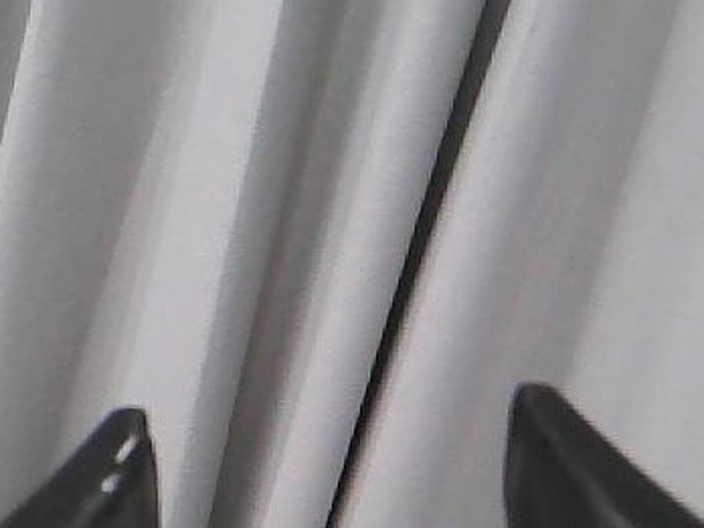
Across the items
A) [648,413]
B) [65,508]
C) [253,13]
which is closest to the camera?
[65,508]

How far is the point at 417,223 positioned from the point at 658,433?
0.187m

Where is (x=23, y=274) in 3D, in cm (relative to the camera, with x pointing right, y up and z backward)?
(-20.1, -0.6, -60.6)

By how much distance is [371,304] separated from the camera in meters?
0.586

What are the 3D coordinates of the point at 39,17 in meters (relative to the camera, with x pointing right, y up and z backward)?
(-0.180, 0.142, -0.563)

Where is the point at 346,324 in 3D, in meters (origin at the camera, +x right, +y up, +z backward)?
(-0.003, -0.035, -0.585)

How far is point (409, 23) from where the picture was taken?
0.562 meters

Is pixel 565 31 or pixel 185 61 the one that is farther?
pixel 185 61

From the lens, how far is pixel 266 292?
611mm

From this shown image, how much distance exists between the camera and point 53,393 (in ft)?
2.103

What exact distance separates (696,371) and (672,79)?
0.171 m

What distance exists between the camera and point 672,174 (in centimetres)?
59.4

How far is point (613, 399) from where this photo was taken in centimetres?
61.5

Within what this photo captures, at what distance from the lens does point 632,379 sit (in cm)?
60.9

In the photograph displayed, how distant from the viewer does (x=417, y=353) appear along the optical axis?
1.929 feet

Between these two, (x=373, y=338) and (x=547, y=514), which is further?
(x=373, y=338)

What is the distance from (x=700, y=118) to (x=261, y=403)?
314 mm

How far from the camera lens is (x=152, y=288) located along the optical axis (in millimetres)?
608

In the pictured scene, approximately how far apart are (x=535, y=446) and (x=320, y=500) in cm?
52.0

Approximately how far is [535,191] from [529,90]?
0.200ft

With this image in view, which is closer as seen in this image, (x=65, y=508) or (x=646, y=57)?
(x=65, y=508)

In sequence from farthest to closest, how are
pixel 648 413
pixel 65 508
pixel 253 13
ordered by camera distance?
pixel 648 413
pixel 253 13
pixel 65 508

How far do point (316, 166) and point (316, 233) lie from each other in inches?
1.63
